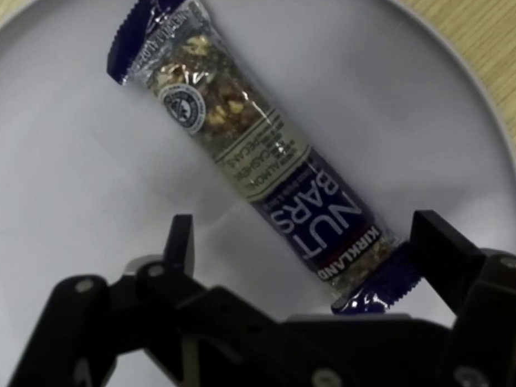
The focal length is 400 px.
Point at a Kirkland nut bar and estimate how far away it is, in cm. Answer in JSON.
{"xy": [169, 53], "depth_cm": 15.3}
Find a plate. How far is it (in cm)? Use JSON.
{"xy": [58, 173], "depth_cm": 17.9}
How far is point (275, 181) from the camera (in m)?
0.157
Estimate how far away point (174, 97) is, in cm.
15.4
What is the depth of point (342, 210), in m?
0.161
